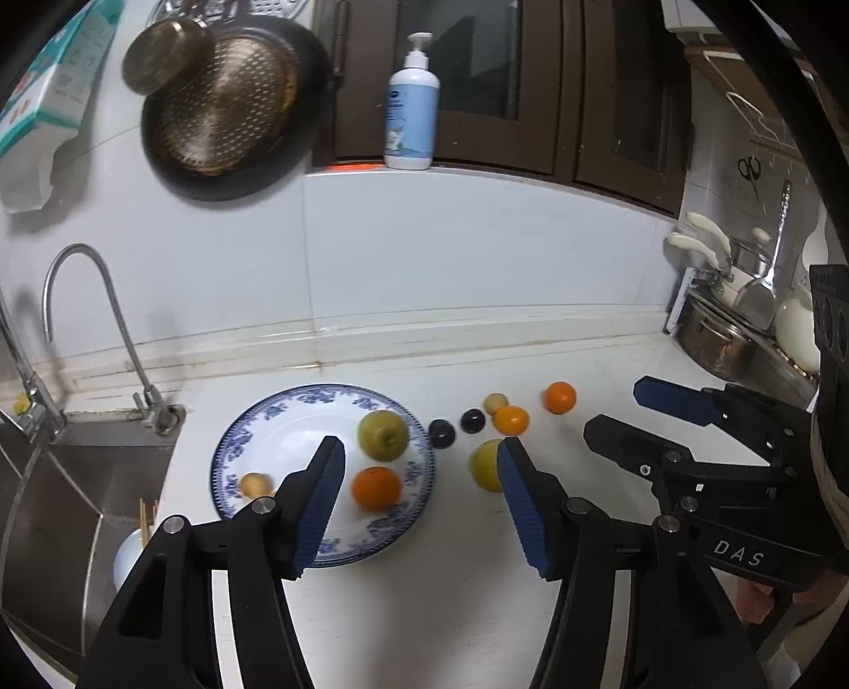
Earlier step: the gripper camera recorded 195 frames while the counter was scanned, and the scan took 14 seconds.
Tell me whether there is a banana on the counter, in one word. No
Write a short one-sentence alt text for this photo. A gripper reaches over a white kitchen counter with assorted fruit on and beside a patterned plate.
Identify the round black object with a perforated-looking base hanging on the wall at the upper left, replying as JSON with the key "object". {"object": "frying pan"}
i wonder if the green apple at column 383, row 435 is wider than 10 cm
Answer yes or no. No.
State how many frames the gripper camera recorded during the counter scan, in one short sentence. The gripper camera recorded 195 frames during the scan.
Tell me the distance between the camera and the green apple at column 383, row 435. Tell me briefly. It's about 28.5 cm away.
